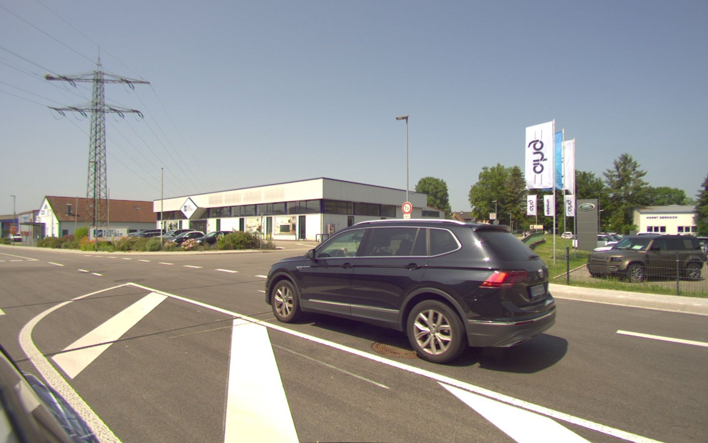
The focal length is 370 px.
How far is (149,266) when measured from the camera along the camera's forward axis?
15.6 m

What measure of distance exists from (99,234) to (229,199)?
17448 millimetres

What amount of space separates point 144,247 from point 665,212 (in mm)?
84657

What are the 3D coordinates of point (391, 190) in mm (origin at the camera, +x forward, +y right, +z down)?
(47630, 5612, -3702)

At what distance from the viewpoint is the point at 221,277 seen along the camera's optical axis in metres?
11.7

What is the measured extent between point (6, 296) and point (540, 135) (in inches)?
919

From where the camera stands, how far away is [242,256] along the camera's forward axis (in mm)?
22863

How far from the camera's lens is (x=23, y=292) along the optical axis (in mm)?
8395

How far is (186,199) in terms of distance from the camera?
58177 millimetres

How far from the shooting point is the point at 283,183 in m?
42.3

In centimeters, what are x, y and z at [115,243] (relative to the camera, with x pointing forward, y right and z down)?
(3115, -1977, 190)

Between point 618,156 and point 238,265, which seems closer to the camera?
point 238,265

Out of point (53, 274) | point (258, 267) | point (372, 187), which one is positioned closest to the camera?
point (53, 274)

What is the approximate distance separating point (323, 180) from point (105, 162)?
4757 centimetres

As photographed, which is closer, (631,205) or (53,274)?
(53,274)

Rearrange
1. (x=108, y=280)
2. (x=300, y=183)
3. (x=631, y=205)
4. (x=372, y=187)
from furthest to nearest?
(x=631, y=205) > (x=372, y=187) > (x=300, y=183) > (x=108, y=280)

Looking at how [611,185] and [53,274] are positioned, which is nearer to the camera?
[53,274]

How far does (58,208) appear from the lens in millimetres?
66911

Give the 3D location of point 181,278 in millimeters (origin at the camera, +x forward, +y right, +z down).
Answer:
(11401, -5184, 1751)

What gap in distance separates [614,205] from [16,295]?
95.1 metres

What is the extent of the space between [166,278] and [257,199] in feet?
116

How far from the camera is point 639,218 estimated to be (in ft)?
234

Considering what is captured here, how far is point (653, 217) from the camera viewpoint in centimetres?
6920
